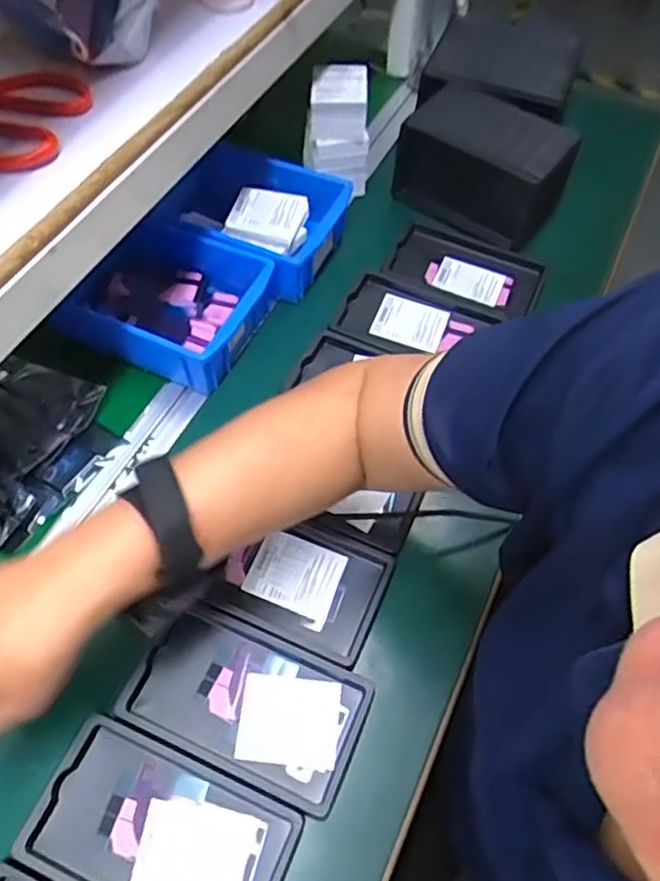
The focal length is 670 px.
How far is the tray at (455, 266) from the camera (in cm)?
71.1
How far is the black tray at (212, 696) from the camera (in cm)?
47.2
